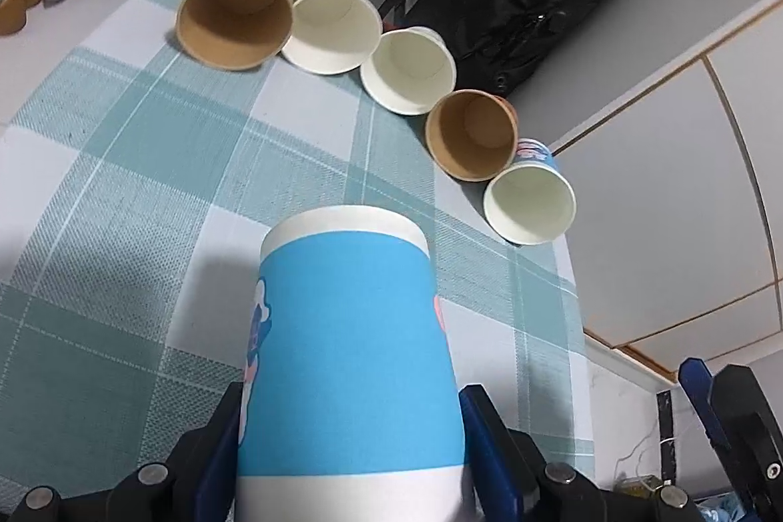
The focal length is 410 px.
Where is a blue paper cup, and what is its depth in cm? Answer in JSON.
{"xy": [349, 373], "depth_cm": 8.4}
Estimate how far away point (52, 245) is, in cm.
13.7
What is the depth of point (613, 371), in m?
1.19
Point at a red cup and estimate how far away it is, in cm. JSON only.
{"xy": [236, 16], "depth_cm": 23.3}
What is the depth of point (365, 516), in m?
0.07
